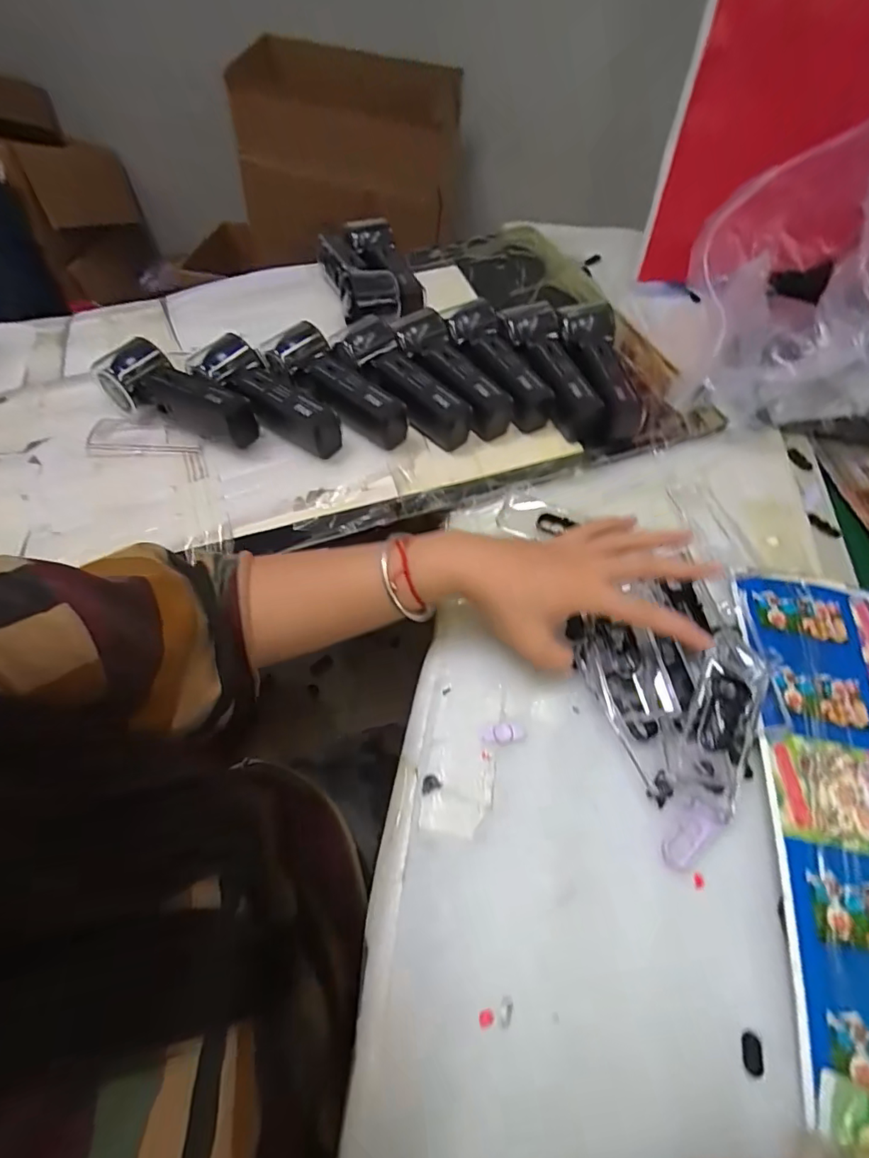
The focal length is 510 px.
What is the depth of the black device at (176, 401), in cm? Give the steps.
Endpoints: (105, 356), (251, 444)
Real span ~ 15.4 cm
Span in pixels = sqrt((251 - 105)**2 + (444 - 356)**2) = 170 px
Depth = focal length * real span / span in pixels = 510 * 15.4 / 170 = 46.2 cm
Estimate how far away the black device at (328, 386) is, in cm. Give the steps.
Endpoints: (279, 335), (403, 443)
Real span ~ 15.3 cm
Span in pixels = sqrt((403 - 279)**2 + (443 - 335)**2) = 164 px
Depth = focal length * real span / span in pixels = 510 * 15.3 / 164 = 47.6 cm
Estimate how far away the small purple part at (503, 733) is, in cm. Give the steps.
Endpoints: (482, 739), (523, 729)
Real span ~ 2.9 cm
Span in pixels = sqrt((523 - 482)**2 + (739 - 729)**2) = 42 px
Depth = focal length * real span / span in pixels = 510 * 2.9 / 42 = 35.2 cm
